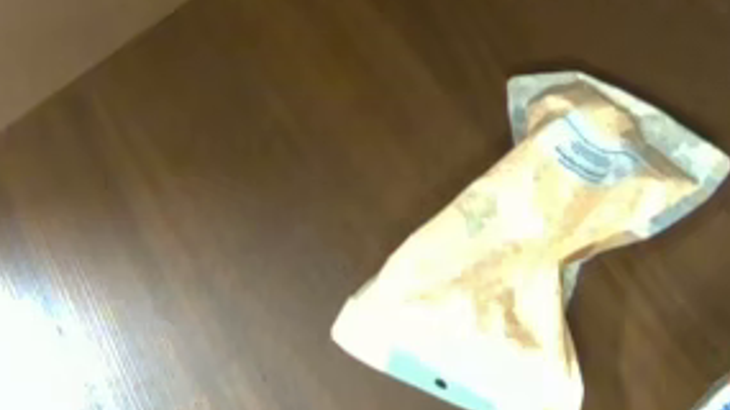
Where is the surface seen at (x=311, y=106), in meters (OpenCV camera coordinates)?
(-0.036, -0.068, 0.568)

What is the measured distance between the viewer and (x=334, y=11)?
0.588m

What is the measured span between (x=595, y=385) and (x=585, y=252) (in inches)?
2.93

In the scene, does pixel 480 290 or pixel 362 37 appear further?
pixel 362 37

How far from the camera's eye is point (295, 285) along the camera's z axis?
1.734 feet

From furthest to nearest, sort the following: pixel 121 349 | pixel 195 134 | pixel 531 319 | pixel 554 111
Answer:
pixel 195 134 → pixel 121 349 → pixel 554 111 → pixel 531 319

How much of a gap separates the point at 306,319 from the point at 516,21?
0.784 feet

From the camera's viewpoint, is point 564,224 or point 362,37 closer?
point 564,224

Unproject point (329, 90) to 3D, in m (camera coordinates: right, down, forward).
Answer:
(-0.024, -0.078, 0.569)

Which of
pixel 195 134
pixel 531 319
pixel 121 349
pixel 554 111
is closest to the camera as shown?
pixel 531 319

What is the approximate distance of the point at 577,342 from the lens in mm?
475

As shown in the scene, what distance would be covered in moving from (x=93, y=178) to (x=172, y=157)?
0.059 m

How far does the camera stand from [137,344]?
54.2cm

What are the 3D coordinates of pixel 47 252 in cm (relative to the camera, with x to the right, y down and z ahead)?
(-21.3, 3.1, 58.0)

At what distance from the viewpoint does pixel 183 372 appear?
529mm

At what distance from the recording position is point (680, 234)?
480 mm

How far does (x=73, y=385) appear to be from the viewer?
0.544 meters

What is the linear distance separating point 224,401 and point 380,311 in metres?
0.111

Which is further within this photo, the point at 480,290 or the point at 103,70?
the point at 103,70

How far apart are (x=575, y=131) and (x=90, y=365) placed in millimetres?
336

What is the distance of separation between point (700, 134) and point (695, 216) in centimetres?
5.3

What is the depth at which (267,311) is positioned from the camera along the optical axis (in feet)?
1.733

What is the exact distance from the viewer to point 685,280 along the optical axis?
47.0 centimetres
